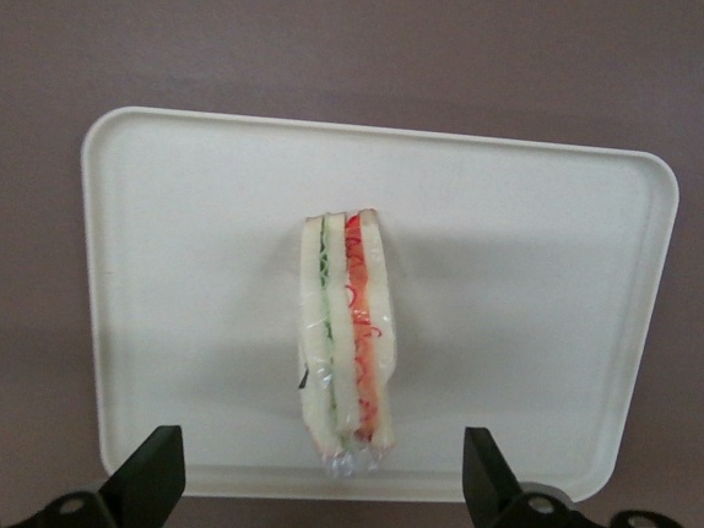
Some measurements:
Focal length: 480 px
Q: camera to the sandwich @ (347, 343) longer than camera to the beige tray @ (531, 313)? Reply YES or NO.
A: NO
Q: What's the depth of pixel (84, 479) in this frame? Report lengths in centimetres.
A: 34.6 centimetres
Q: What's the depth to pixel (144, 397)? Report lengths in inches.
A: 13.1 inches
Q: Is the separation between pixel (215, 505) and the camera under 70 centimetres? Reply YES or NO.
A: YES
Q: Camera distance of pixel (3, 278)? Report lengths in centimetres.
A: 31.2 centimetres
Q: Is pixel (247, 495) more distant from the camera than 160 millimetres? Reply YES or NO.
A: YES
